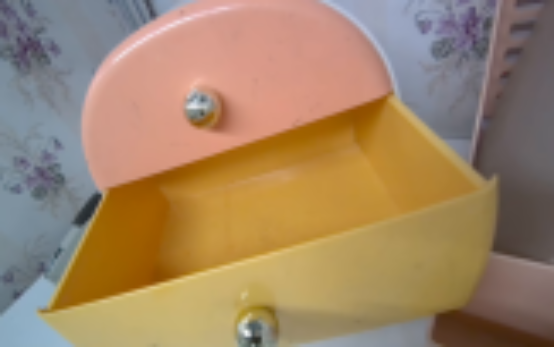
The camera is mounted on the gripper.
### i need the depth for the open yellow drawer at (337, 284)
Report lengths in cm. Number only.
13.4

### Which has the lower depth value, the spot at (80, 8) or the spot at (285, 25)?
spot at (285, 25)

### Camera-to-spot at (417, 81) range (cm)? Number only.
45.1

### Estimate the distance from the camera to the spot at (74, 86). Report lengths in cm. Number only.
50.1

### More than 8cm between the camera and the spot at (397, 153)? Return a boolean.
True

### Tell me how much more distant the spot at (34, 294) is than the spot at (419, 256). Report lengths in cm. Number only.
26.5

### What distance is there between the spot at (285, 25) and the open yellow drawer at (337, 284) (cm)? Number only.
13.0

